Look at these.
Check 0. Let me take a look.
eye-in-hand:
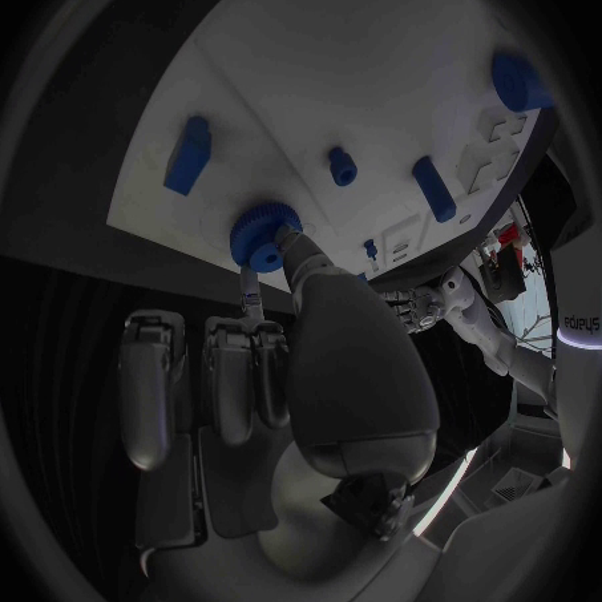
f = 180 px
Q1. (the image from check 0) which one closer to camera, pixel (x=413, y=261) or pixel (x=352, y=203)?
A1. Going with pixel (x=352, y=203).

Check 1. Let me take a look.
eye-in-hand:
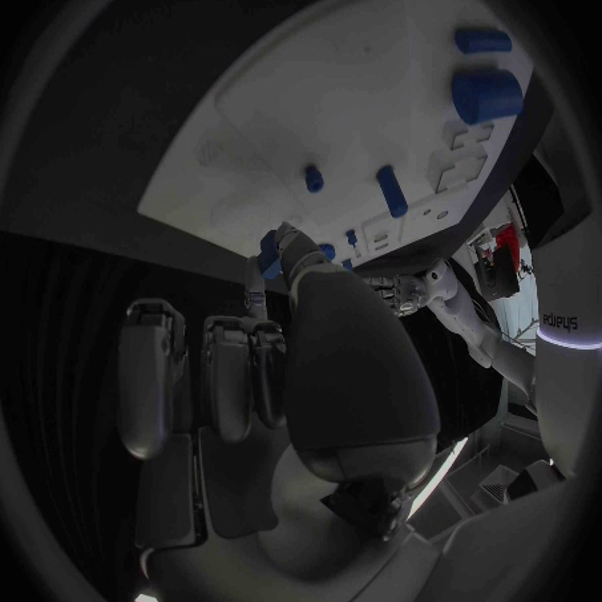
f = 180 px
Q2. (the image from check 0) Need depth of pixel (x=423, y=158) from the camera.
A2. I'd estimate 9.5 cm.

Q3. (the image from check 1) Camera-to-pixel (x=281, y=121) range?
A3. Roughly 8.7 cm from the viewpoint.

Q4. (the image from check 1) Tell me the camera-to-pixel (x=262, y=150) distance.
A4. About 10.1 cm from the camera.

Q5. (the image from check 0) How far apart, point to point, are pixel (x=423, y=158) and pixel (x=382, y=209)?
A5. Estimated: 5.1 cm.

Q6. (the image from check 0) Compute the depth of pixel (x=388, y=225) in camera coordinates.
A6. Around 19.5 cm.

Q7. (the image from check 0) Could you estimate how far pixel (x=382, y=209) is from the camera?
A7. I'd say 14.1 cm.

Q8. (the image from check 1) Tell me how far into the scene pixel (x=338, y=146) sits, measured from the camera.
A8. It's about 11.1 cm away.

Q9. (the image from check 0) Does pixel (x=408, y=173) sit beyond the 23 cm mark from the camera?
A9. no

